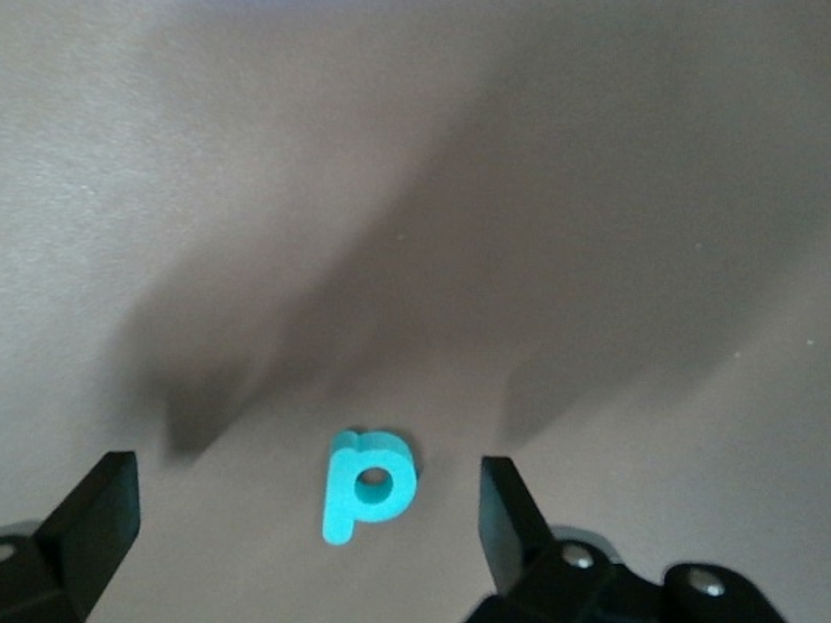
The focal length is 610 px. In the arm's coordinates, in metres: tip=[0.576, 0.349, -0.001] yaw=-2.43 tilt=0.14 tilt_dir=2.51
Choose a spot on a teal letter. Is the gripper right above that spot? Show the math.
Teal letter: pixel (353, 499)
Where the gripper would land: (315, 458)
Offset right in the image ≈ 0.010 m
Offset up in the image ≈ -0.007 m
Image right, in the arm's axes = (cos(yaw), sin(yaw)) = (cos(-2.43), sin(-2.43)) = (-0.757, -0.653)
Image up, in the arm's axes = (-sin(yaw), cos(yaw)) = (0.653, -0.757)
Move = offset right × image right + offset up × image up = 0.010 × (-0.757, -0.653) + (-0.007) × (0.653, -0.757) = (-0.012, -0.001) m
Goal = tip + move = (0.576, 0.349) + (-0.012, -0.001) = (0.564, 0.348) m
Length of the move = √((-0.012)² + (-0.001)²) = 0.012 m
Lined up (within 0.02 m)? 0.012 < 0.02, so yes
